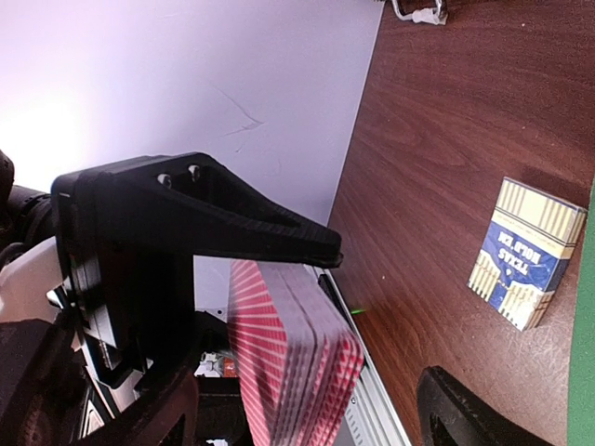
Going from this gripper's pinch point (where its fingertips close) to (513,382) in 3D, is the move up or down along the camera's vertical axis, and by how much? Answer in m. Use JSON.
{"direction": "down", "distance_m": 0.069}

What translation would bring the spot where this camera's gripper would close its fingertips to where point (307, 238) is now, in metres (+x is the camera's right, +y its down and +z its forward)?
(0.000, -0.049, 0.007)

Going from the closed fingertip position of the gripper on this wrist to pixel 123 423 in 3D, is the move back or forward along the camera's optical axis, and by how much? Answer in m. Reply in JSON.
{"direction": "back", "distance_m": 0.035}

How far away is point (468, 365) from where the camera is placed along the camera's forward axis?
231 mm

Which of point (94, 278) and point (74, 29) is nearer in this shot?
point (94, 278)

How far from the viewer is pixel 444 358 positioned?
261mm

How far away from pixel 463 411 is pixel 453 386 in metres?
0.013

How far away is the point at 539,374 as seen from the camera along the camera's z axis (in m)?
0.161

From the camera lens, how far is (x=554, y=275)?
0.505ft

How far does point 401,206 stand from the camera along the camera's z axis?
14.01 inches

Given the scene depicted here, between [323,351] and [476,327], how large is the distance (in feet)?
0.747

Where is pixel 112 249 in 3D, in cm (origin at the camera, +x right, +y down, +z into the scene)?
(-6.6, 1.0, 9.6)

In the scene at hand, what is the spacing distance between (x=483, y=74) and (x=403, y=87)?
0.137m

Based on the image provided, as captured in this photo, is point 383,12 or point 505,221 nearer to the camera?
point 505,221

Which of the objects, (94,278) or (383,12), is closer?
(94,278)

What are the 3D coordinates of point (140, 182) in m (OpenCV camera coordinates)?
(-0.049, -0.012, 0.088)

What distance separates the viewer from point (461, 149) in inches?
10.36

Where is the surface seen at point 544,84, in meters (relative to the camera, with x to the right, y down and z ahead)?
(0.180, -0.101, 0.171)

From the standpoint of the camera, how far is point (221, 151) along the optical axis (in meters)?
0.523

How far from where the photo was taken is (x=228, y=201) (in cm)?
12.8

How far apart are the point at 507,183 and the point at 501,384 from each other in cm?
15.6

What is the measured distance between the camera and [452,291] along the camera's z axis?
0.265m

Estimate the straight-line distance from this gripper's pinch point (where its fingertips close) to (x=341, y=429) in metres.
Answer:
0.446

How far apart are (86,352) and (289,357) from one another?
10.7 cm

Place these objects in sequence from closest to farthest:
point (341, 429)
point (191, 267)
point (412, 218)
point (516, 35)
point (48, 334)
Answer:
point (48, 334) < point (191, 267) < point (516, 35) < point (412, 218) < point (341, 429)

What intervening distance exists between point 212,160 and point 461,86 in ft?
0.829

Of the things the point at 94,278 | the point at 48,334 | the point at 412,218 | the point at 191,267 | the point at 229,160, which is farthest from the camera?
the point at 229,160
